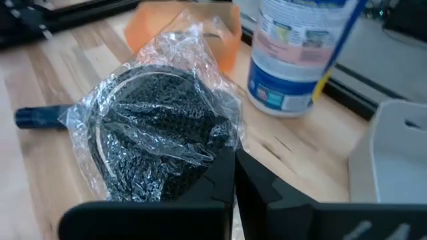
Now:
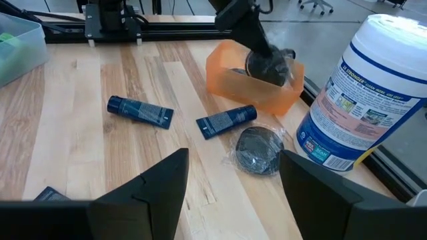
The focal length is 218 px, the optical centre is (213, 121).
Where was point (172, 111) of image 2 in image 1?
hidden
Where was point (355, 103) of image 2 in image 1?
[290, 28]
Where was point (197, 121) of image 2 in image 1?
hidden
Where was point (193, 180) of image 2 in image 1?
hidden
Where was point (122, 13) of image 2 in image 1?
[9, 4]
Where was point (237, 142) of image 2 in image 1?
hidden
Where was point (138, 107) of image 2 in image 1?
[57, 112]
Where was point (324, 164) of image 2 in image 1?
[282, 108]
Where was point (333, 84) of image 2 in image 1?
[262, 14]
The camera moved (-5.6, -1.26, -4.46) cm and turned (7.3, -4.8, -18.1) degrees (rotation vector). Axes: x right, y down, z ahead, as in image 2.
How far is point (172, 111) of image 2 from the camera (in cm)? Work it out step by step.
Match in image 1: hidden, so can't triangulate
Estimated depth ~ 38.7 cm
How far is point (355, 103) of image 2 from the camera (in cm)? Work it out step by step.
Match in image 1: (290, 28)
Lens distortion: small
With the camera's turn undone = (290, 28) rotated by (-7.3, 4.8, 18.1) degrees = (329, 87)
Shift in x = 329 - 355 = -26 px
Pixels from centre = 329 - 213 = 116 px
Depth = (focal length * move right - pixels from centre * move ahead) / shift = (218 * (-5.6) - 116 * (-4.46)) / (-26) = (-1220.8 - (-517.36)) / (-26) = -703.44 / (-26) = 27.1 cm
